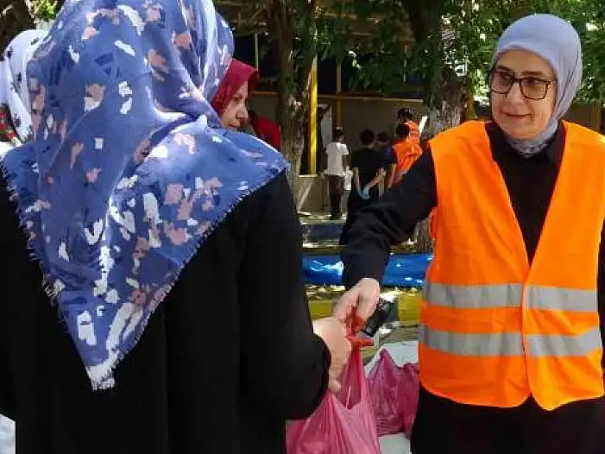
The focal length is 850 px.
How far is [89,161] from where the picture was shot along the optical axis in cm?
114

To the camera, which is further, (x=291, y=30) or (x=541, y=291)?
(x=291, y=30)

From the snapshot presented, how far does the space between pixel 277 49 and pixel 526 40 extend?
21.4 feet

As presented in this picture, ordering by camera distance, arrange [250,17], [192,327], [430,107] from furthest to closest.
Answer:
[250,17] → [430,107] → [192,327]

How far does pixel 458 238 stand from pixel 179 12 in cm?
103

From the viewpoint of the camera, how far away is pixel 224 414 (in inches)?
48.2

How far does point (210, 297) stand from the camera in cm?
119

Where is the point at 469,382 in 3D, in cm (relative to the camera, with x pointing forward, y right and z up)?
(202, 40, -37)

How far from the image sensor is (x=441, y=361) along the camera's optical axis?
208 cm

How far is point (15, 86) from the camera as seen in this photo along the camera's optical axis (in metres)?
2.11

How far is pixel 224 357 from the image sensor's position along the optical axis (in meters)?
1.21

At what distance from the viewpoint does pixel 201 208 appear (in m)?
1.14

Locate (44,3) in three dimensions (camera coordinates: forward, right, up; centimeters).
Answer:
(1185, -351, 306)

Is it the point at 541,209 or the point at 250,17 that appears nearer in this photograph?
the point at 541,209

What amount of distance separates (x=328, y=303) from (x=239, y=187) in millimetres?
5352

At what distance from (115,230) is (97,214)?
0.03m

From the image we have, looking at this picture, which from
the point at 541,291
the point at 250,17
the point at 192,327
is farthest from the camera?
the point at 250,17

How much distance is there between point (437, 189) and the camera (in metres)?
2.05

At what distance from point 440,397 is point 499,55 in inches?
33.5

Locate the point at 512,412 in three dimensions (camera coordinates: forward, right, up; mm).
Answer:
(1987, 497, -439)

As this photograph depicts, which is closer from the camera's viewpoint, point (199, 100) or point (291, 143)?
point (199, 100)

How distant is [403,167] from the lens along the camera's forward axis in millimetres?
9389

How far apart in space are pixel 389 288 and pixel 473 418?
571 cm
